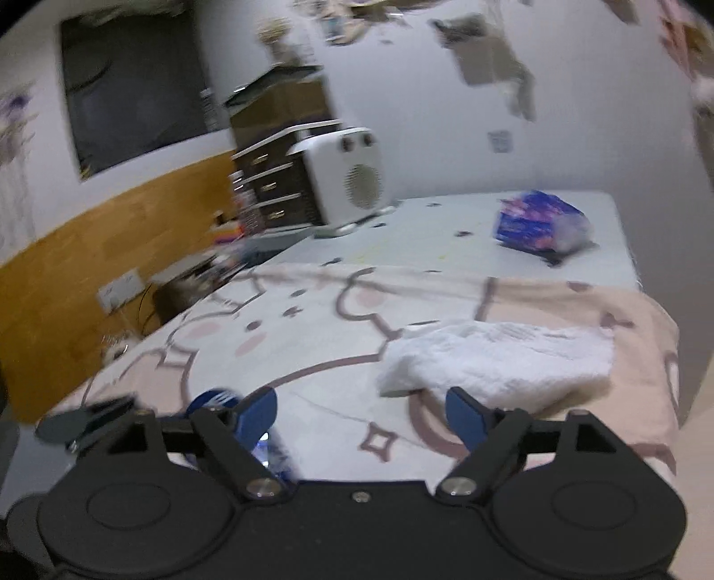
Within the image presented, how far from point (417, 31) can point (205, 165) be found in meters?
0.917

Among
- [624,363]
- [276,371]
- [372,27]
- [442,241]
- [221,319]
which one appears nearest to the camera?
[624,363]

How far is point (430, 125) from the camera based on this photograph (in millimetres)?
789

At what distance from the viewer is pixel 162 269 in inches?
40.73

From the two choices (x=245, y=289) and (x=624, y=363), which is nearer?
(x=624, y=363)

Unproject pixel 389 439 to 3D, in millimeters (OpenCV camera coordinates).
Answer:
(17, 88, 214)

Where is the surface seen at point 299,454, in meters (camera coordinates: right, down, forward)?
(-0.047, 0.104, 0.222)

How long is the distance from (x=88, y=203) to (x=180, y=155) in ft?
1.345

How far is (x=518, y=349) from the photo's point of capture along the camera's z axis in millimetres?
238

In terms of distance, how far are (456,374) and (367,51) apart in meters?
0.954

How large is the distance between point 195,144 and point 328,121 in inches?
23.84

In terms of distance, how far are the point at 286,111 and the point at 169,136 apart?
2.077 ft

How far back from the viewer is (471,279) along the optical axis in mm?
352

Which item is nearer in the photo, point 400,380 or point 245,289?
point 400,380

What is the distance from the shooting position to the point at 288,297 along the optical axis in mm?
484

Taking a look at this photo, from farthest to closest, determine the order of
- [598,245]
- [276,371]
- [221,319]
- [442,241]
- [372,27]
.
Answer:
[372,27] > [442,241] > [221,319] > [598,245] > [276,371]

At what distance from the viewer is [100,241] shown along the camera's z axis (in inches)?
33.18

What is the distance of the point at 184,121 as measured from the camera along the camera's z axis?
1.074 metres

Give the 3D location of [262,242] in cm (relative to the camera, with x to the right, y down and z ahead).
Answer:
(-30.8, -20.5, 96.6)

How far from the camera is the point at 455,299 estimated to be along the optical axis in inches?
13.55

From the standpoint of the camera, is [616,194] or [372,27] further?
[372,27]

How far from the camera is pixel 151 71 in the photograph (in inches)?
35.35

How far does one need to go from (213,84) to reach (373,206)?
107.1 cm
